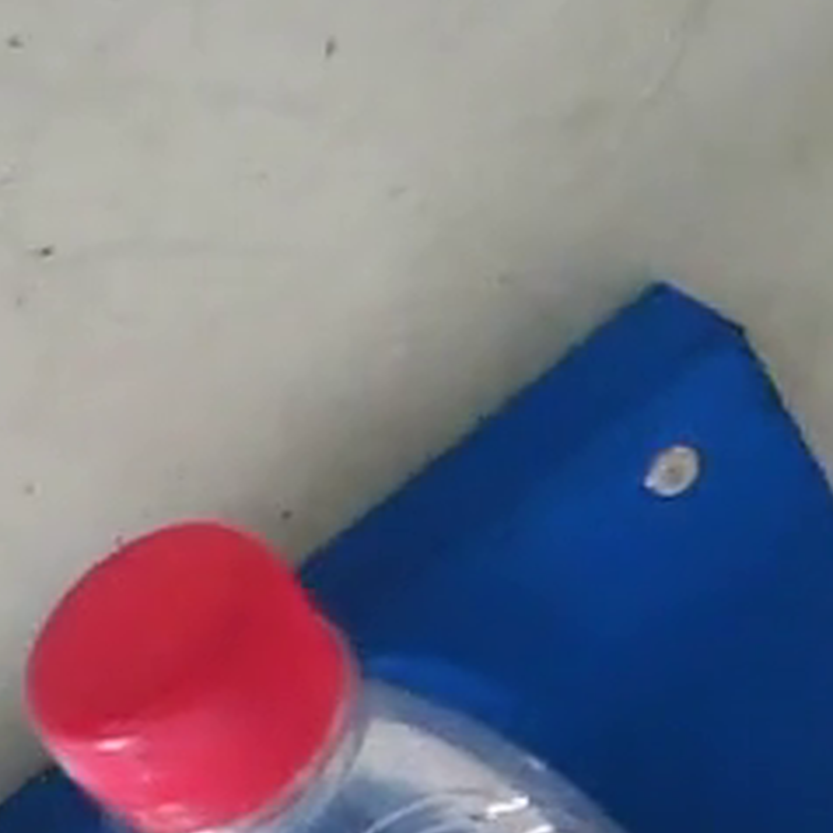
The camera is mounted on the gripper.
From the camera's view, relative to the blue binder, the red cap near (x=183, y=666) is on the left.
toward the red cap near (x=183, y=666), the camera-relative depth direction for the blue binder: closer
